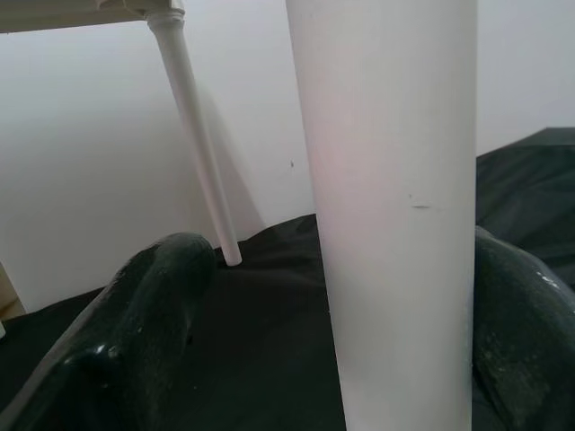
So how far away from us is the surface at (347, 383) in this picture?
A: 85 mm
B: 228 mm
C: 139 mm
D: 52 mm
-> A
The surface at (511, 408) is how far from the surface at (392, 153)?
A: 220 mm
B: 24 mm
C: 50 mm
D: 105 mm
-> C
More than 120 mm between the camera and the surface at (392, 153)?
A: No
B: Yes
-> A
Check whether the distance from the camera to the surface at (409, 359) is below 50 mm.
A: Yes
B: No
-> B
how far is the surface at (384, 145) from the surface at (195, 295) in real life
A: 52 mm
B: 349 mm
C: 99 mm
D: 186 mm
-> A
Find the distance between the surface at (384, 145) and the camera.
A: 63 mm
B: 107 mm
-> A
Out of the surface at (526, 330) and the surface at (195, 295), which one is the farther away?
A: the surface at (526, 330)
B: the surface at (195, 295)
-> B
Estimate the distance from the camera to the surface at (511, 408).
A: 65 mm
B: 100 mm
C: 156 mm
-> A
